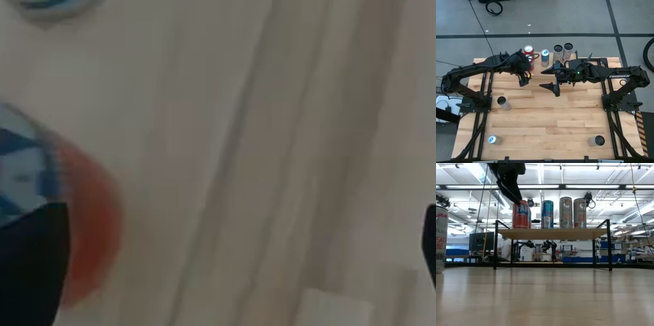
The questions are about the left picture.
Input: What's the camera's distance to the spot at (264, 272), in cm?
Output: 34 cm.
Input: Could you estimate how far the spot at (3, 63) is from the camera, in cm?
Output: 22 cm.
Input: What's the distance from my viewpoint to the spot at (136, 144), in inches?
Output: 8 in.
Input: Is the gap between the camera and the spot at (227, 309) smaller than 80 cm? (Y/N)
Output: Y.
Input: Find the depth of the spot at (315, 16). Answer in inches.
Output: 14 in.
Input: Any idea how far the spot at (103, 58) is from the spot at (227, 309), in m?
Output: 0.18 m.
